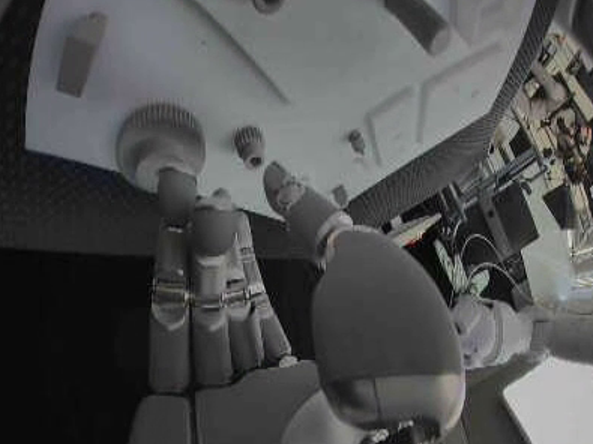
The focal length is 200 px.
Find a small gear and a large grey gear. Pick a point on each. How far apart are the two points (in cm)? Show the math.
Small gear: pixel (251, 147), depth: about 13.1 cm
Large grey gear: pixel (159, 140), depth: about 9.3 cm
Difference in the image plane: about 4.7 cm
Depth difference = 13.1 - 9.3 = 3.8 cm
Total distance = sqrt(difference in the image plane^2 + depth difference^2) = sqrt(4.7^2 + 3.8^2) = 6.0 cm
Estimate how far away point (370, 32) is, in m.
0.088
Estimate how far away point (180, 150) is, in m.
0.105
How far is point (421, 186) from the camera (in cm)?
46.2
